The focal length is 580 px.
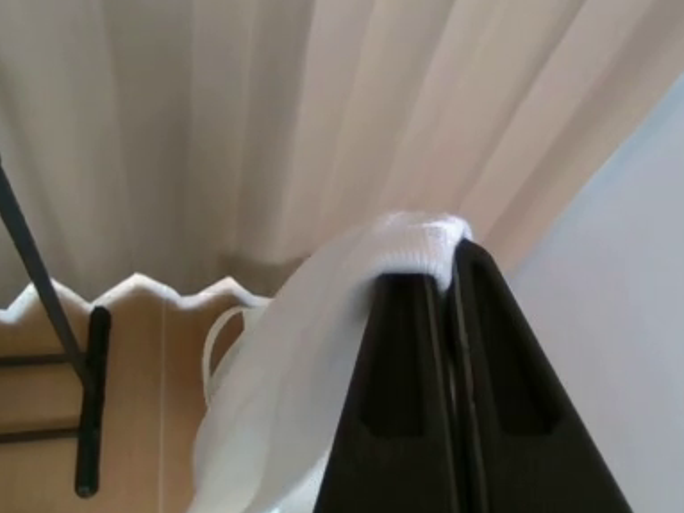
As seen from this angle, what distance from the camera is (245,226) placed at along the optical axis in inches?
48.64

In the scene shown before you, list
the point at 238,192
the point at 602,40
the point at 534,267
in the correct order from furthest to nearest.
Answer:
1. the point at 534,267
2. the point at 238,192
3. the point at 602,40

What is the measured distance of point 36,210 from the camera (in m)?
1.081

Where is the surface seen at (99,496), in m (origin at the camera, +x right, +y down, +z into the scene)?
(-0.480, 0.478, 1.180)

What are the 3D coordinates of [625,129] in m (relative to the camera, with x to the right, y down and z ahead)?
(0.506, -0.225, 1.000)

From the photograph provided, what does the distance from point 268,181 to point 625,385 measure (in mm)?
766

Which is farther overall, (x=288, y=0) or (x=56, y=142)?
(x=56, y=142)

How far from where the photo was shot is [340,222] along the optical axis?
1.211 metres

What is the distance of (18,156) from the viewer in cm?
96.1

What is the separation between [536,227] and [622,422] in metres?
0.448

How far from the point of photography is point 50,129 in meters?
0.924

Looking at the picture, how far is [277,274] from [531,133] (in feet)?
2.074

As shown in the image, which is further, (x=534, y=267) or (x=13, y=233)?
(x=534, y=267)

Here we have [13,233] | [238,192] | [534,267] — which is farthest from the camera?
[534,267]

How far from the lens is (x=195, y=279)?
137.7 cm

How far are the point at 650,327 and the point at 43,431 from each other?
1.196 metres

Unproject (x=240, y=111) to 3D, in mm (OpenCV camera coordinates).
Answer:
(-159, -230, 957)

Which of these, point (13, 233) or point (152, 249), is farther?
point (152, 249)

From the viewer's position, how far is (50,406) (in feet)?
4.120

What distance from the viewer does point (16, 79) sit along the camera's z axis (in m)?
0.827

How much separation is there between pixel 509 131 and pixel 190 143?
546mm

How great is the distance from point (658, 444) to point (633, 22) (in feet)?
2.293

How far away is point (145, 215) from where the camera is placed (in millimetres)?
1193
